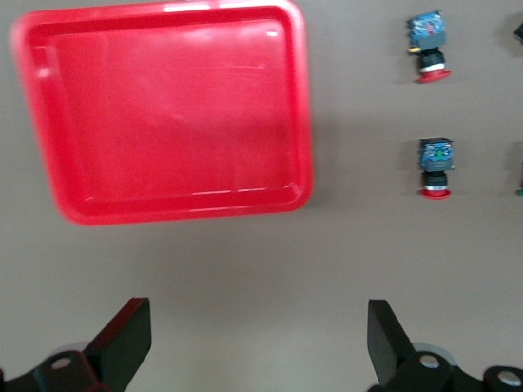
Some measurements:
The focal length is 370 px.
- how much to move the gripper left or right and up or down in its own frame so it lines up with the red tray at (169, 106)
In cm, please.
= left: 13.5, up: 11.4
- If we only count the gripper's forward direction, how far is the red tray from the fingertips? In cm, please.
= 31.6
